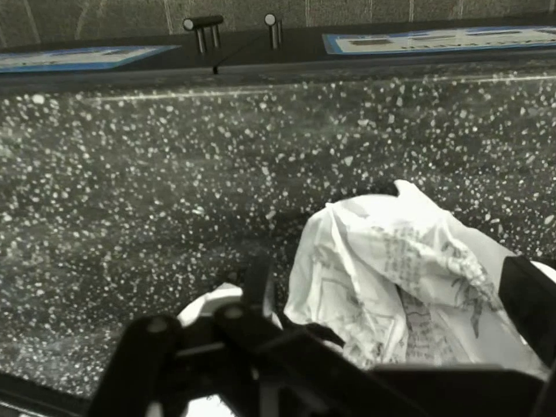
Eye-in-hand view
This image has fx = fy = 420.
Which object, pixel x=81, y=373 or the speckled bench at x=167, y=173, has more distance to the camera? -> Pixel x=81, y=373
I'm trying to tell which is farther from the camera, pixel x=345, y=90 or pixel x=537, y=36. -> Pixel x=537, y=36
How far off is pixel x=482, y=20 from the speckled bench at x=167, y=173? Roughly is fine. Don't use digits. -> Eight hundred ninety-nine millimetres
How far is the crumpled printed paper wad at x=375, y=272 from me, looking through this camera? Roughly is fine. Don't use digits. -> One hundred seventy-six millimetres
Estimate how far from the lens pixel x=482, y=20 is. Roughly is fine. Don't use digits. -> Eight hundred fifty-eight millimetres
